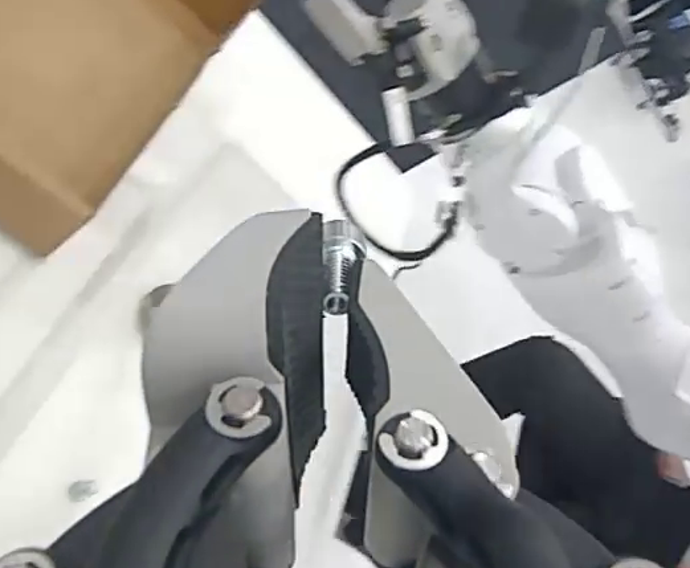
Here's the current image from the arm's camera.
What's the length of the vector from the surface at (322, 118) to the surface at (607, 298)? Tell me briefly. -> Roughly 35.7 cm in a straight line.
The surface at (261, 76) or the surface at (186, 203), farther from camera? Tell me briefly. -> The surface at (261, 76) is the farther one.
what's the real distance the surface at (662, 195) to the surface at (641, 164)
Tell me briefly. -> Estimated: 38.7 cm.
